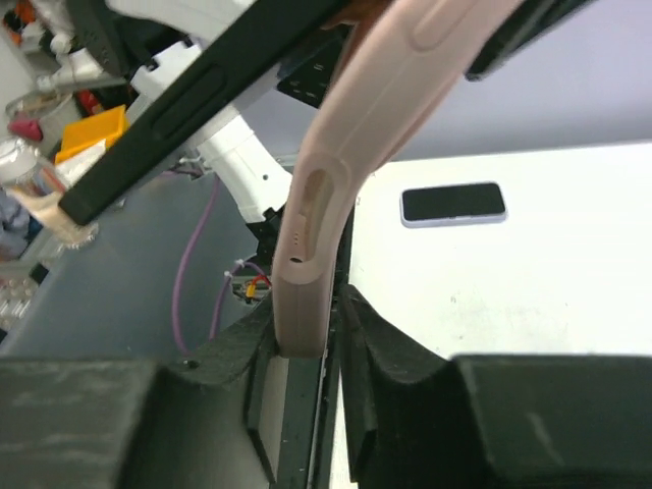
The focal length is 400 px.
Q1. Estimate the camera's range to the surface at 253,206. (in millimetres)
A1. 450 millimetres

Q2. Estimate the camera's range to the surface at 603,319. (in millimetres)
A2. 451 millimetres

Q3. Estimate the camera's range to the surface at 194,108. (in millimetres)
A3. 64 millimetres

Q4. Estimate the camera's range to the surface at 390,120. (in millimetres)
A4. 68 millimetres

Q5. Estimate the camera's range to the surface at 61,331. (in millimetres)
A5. 601 millimetres

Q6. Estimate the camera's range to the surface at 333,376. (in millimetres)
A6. 475 millimetres

